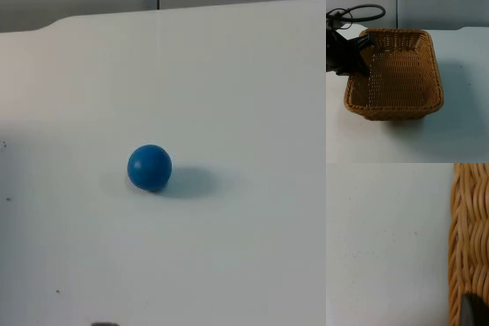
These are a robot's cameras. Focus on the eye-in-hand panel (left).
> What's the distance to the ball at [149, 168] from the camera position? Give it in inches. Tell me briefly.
The ball at [149, 168] lies at roughly 19.7 inches from the camera.
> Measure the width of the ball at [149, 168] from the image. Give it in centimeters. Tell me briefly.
The ball at [149, 168] has a width of 4.3 centimeters.
